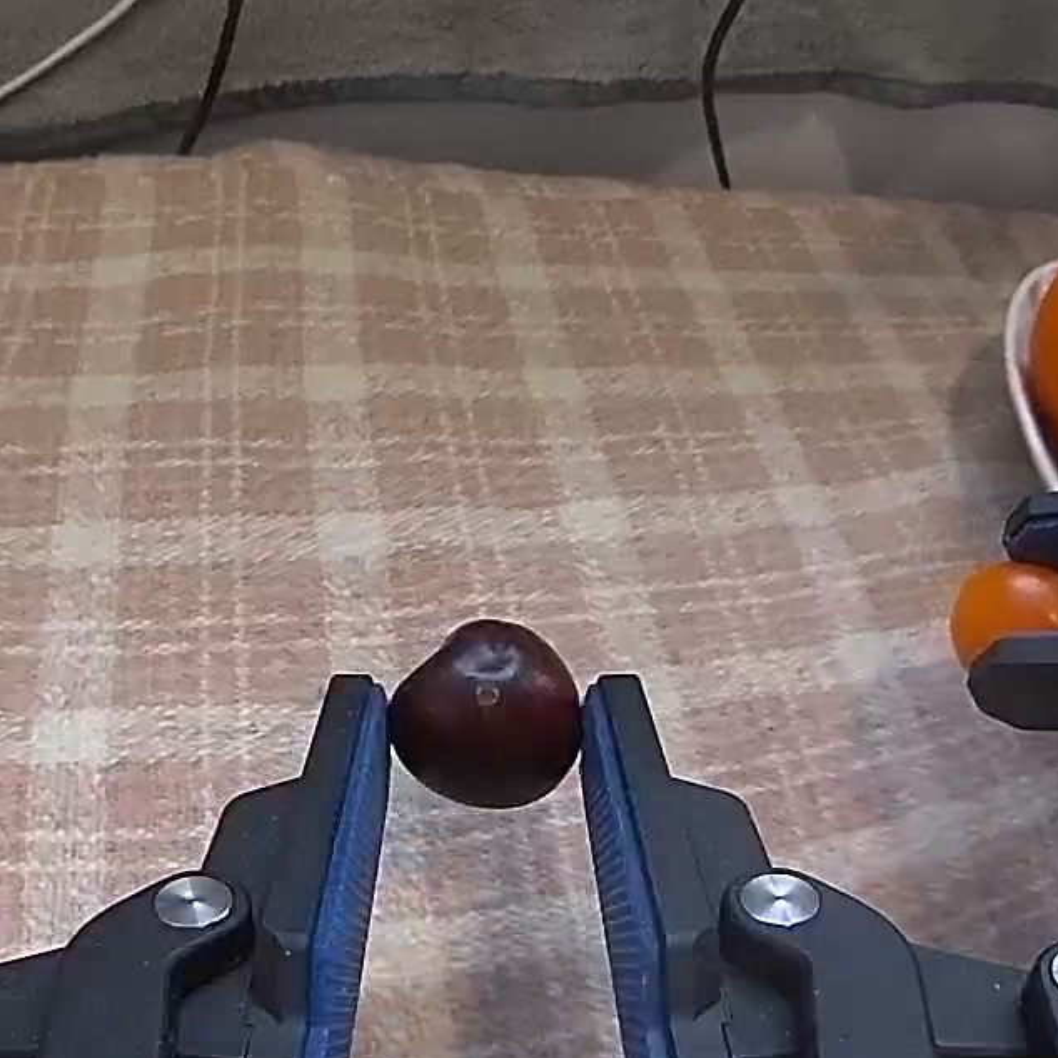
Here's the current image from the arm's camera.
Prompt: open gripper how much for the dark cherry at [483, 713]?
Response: Around 2.3 cm.

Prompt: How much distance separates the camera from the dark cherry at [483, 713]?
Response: Around 11.6 cm.

